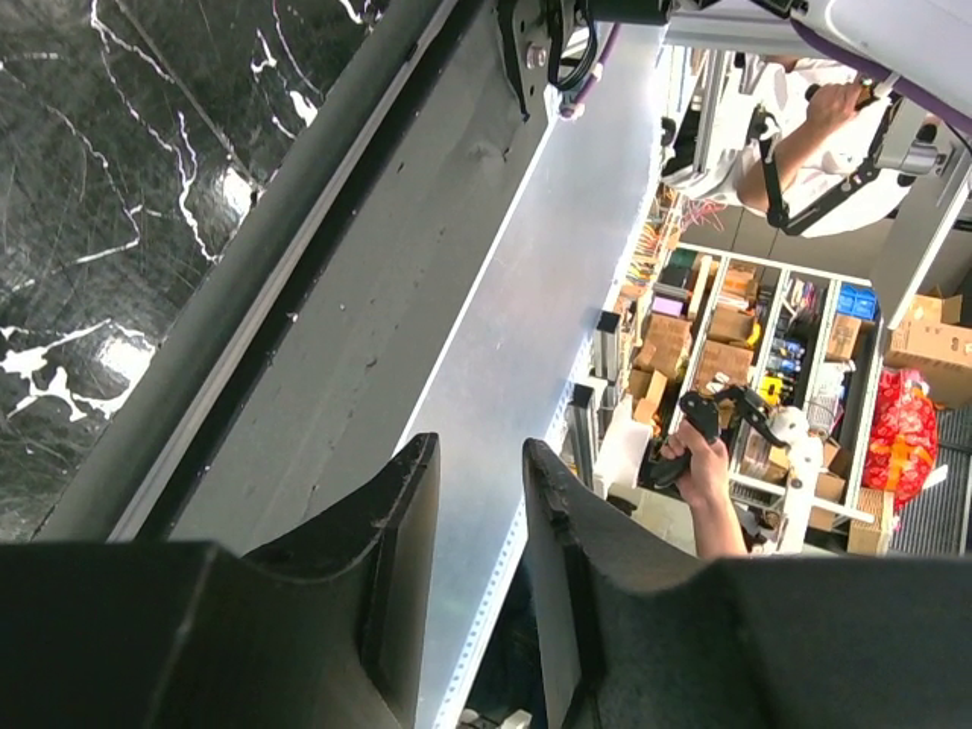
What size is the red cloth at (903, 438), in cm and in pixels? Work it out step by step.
True size ≈ 77.4 cm
Endpoints: (894, 492), (916, 372)
Size in pixels = √((916 − 894)² + (492 − 372)²) = 122 px
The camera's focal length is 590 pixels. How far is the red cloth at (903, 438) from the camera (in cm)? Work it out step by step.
Distance from the camera = focal length × true size / size in pixels = 590 × 77.4 / 122 = 374.3 cm
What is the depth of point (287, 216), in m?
0.208
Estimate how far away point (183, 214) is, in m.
0.168
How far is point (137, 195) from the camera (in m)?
0.153
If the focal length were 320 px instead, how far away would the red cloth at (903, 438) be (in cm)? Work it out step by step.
Distance from the camera = focal length × true size / size in pixels = 320 × 77.4 / 122 = 203.0 cm
